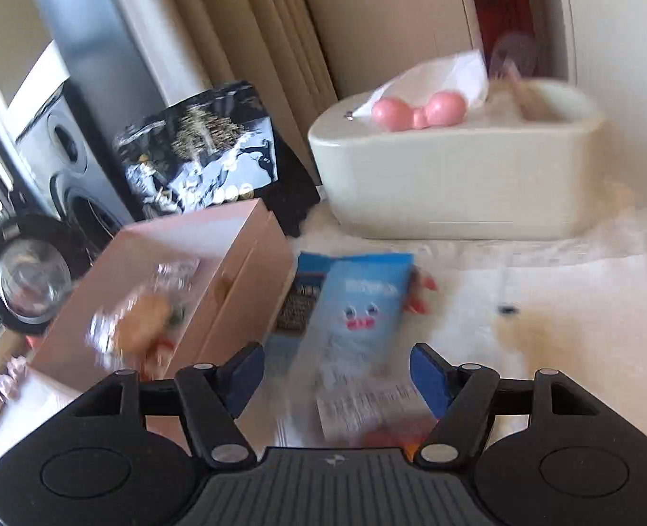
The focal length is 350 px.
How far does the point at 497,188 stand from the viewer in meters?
0.212

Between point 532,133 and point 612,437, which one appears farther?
point 532,133

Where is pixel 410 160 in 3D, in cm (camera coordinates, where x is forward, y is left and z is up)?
(22.4, -5.7, 6.8)

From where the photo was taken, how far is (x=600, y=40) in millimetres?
449

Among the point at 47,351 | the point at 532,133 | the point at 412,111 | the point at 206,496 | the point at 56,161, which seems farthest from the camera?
the point at 56,161

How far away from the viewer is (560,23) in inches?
19.71

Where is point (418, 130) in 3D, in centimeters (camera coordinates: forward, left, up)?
(21.3, -6.1, 8.6)

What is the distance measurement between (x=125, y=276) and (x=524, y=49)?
3.319 ft

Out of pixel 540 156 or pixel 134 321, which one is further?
pixel 134 321

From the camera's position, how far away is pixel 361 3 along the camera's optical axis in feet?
1.704

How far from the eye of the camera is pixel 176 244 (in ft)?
1.098

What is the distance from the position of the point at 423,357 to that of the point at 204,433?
7.7 centimetres

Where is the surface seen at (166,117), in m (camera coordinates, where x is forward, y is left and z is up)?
(0.312, 0.159, 0.146)

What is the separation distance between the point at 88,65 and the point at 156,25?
299mm

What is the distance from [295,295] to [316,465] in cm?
19.4

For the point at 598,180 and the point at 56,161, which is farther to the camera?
the point at 56,161

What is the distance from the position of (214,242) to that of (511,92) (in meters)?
0.289

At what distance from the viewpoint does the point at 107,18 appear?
356 mm

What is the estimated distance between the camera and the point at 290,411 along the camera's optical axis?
19.1 centimetres

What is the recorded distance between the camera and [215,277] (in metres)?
0.225

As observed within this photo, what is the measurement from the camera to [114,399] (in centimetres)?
7.4

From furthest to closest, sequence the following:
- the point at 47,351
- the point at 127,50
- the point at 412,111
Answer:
the point at 127,50 > the point at 47,351 > the point at 412,111

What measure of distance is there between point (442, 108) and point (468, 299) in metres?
0.127
